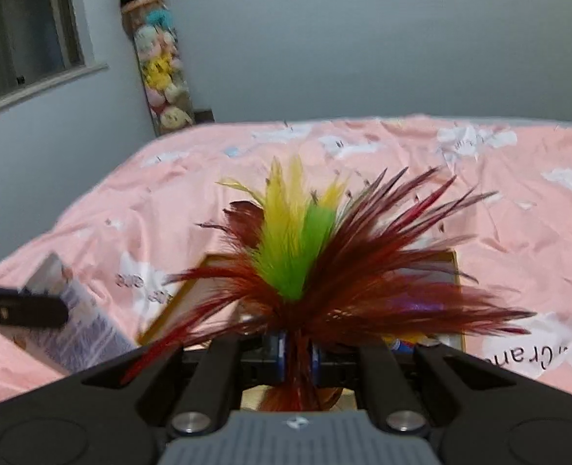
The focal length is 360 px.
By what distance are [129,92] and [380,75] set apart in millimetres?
1482

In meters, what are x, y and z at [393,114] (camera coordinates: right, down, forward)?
(0.607, -0.672, 1.947)

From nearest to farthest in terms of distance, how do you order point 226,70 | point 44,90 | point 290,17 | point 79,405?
point 79,405 < point 44,90 < point 290,17 < point 226,70

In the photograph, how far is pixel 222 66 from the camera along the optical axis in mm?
2059

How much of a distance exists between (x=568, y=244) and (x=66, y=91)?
2018mm

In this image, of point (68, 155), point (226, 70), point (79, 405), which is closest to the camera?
point (79, 405)

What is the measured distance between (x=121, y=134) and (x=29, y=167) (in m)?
0.687

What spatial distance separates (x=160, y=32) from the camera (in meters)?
1.858

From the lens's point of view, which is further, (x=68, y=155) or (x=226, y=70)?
(x=226, y=70)

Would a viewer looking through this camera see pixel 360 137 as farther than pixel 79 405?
Yes

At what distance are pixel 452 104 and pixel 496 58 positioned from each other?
0.387 metres

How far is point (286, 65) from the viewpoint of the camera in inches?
77.62

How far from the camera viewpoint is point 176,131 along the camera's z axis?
2149mm

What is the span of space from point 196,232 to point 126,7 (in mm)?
1992

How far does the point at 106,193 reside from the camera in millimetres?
860

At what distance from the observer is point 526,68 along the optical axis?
1.558m

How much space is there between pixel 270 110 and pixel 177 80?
61.3cm

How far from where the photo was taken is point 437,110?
1860 mm

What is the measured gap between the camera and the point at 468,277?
0.399 m

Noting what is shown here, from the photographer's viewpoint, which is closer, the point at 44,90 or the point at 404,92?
the point at 44,90

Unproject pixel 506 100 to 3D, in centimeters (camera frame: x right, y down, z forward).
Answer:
(123.9, -74.6, 169.1)

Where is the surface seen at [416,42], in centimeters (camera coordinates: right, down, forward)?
(69.9, -103.0, 169.7)

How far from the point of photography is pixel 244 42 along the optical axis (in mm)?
1952
